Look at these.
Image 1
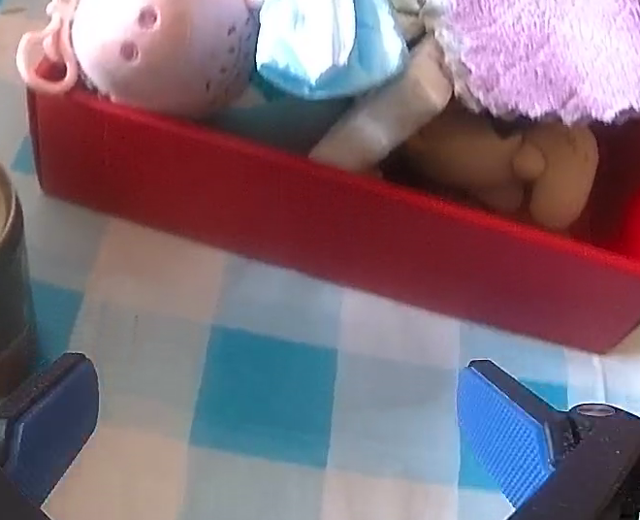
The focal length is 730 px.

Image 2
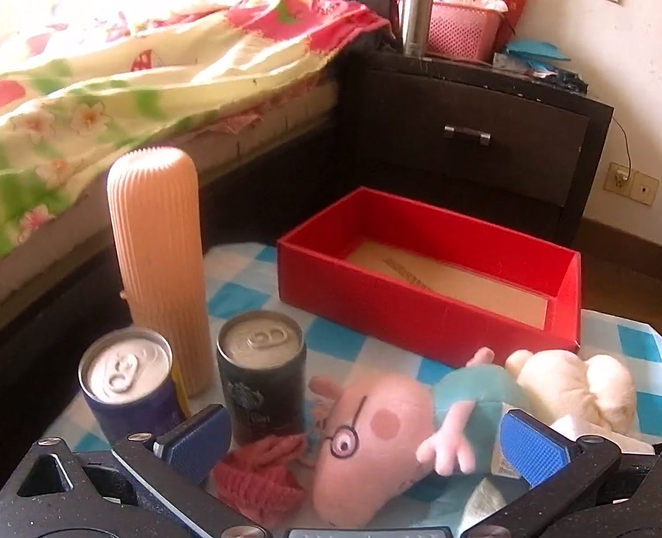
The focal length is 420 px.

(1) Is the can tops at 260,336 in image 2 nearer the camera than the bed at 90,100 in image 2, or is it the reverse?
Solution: can tops
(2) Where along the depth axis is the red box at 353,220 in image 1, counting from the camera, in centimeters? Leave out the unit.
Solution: 28.9
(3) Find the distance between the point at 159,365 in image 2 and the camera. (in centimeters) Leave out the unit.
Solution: 19.6
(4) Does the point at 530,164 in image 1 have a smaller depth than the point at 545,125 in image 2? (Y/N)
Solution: Y
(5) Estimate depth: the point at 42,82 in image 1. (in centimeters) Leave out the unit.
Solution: 25.4
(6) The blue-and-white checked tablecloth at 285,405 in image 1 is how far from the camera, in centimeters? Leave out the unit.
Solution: 29.0
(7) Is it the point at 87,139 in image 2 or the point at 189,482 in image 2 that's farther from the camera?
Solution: point at 87,139 in image 2
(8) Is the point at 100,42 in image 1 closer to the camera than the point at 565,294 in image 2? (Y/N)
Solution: Y
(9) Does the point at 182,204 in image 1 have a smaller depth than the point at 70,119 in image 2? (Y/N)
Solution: Y
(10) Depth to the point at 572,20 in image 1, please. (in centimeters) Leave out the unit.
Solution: 28.8
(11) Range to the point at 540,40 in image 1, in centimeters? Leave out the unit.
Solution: 29.0
